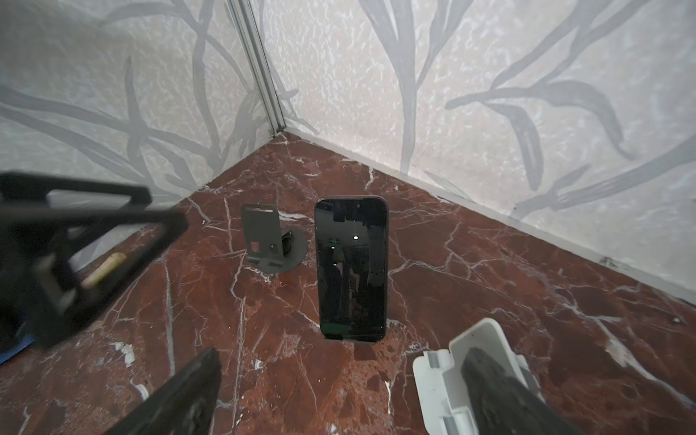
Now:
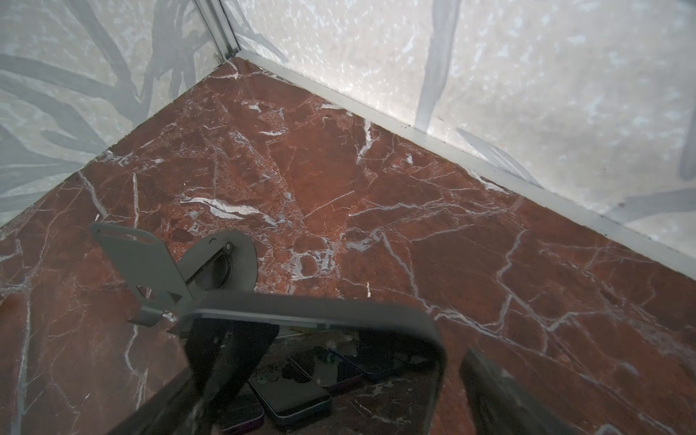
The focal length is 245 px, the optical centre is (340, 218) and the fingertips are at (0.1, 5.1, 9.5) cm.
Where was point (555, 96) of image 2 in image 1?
[467, 151]
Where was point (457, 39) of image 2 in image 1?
[416, 125]
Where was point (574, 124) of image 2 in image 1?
[479, 165]
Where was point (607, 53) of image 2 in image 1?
[481, 132]
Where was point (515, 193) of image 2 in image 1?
[457, 204]
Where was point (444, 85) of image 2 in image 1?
[413, 147]
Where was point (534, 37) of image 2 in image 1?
[451, 125]
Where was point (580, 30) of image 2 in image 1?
[469, 122]
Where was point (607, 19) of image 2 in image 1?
[477, 118]
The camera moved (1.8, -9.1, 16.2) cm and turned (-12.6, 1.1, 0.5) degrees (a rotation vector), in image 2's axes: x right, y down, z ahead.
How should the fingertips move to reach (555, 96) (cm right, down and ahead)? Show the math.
Same point in image 1: (467, 151)
Lens distortion: small
Without the rotation = (467, 151) rotated by (12.6, -1.1, -0.5) degrees = (471, 88)
Shift in x = 471 − 555 = -84 px
Pixels from centre = 471 − 340 = 131 px
Depth = (focal length × move right − pixels from centre × move ahead) ÷ shift = (245 × 1.8 − 131 × 16.2) ÷ (-84) = (441 − 2122.2) ÷ (-84) = -1681.2 ÷ (-84) = 20.0 cm
Right of the camera ≈ 17.6 cm
Down from the camera ≈ -9.4 cm
From the fingertips = (right, down, depth) − fingertips = (17.6, -9.4, 20.0) − (0.1, 5.1, 9.5) = (17.5, -14.5, 10.5) cm
Would the fingertips close on that exact spot? no
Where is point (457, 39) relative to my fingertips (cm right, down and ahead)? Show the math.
Same point in image 1: (416, 125)
Lens distortion: small
Without the rotation = (416, 125) rotated by (12.6, -1.1, -0.5) degrees = (418, 57)
Shift in x = 418 − 457 = -39 px
Pixels from centre = 418 − 340 = 78 px
Depth = (focal length × move right − pixels from centre × move ahead) ÷ shift = (245 × 1.8 − 78 × 16.2) ÷ (-39) = (441 − 1263.6) ÷ (-39) = -822.6 ÷ (-39) = 21.1 cm
Right of the camera ≈ 10.1 cm
Down from the camera ≈ -14.4 cm
From the fingertips = (right, down, depth) − fingertips = (10.1, -14.4, 21.1) − (0.1, 5.1, 9.5) = (10.0, -19.5, 11.6) cm
Would the fingertips close on that exact spot? no
